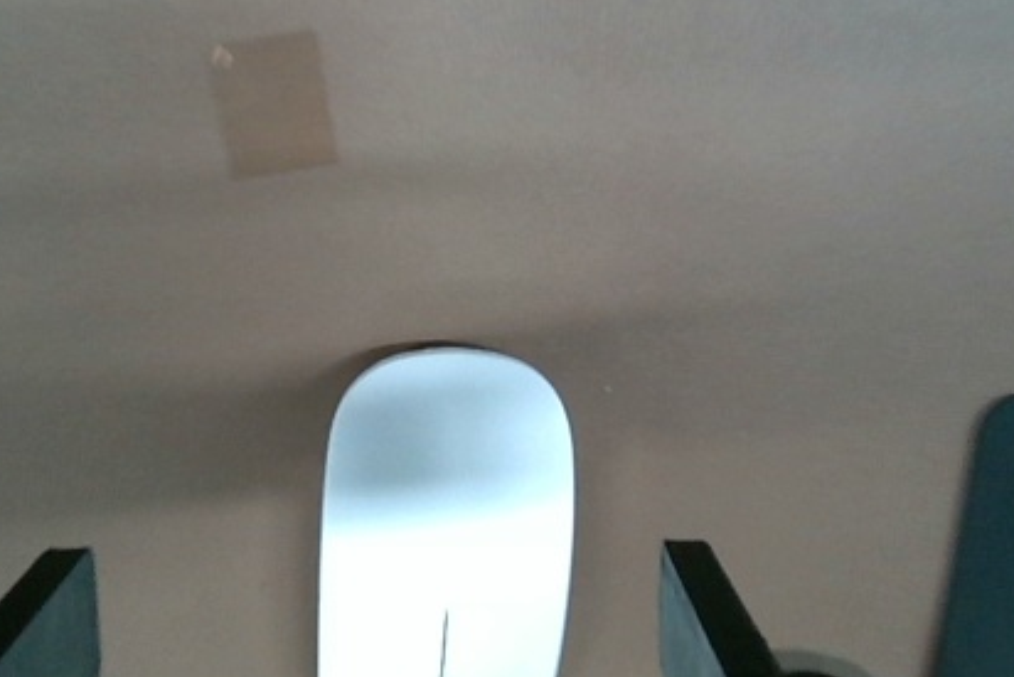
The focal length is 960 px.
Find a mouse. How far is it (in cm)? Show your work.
Position in the image: (449, 562)
Edge pixels: (318, 557), (572, 557)
Apparent span = 572 − 318 = 254 px
Actual span ≈ 6.0 cm
Distance = focal length × actual span ÷ apparent span = 960 × 6.0 ÷ 254 = 22.7 cm
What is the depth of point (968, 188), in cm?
23.3
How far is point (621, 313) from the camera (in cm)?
23.0
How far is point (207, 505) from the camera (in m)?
0.23
